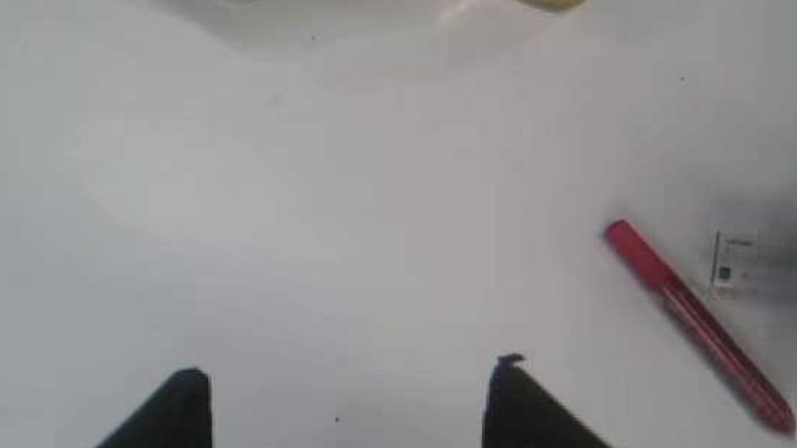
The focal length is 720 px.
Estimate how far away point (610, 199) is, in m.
0.344
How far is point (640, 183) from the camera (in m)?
0.347
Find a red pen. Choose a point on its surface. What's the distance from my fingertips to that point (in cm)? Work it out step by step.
Where the fingertips would meet: pixel (349, 419), depth ≈ 12.0 cm
Red pen: pixel (655, 274), depth ≈ 34.0 cm
Forward = object depth - fingertip depth = 34.0 - 12.0 = 22.0 cm
Right of the fingertips ≈ 14.8 cm
Down from the fingertips ≈ -1.1 cm
Straight-line distance = √(forward² + right² + down²) = √(22.0² + 14.8² + (-1.1)²) = 26.5 cm
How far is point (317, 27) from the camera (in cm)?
33.5
